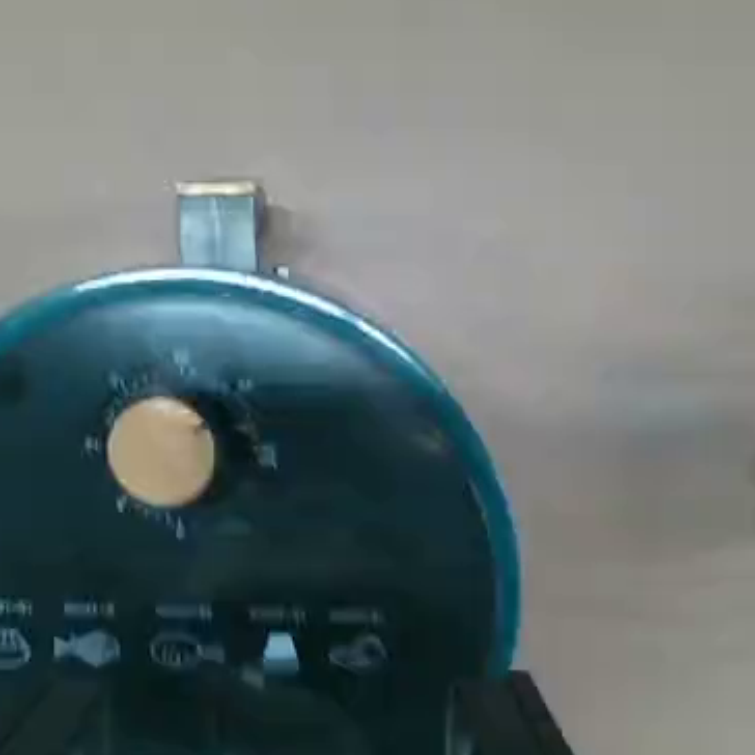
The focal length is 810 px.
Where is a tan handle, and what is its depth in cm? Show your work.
Pixel: (162, 453)
Edges: (106, 452), (214, 452)
Apparent size = 214 - 106 = 108 px
True size ≈ 3.0 cm
Distance from the camera = focal length * true size / apparent size = 810 * 3.0 / 108 = 22.5 cm
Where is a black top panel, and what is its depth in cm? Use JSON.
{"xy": [183, 614], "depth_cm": 25.0}
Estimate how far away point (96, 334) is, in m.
0.24
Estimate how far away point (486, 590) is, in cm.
25.1
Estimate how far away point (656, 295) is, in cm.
49.6
